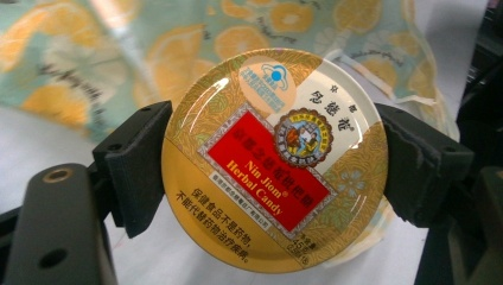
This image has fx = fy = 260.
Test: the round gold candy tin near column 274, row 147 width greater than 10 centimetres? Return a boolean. false
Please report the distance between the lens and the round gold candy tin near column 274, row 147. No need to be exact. 7 centimetres
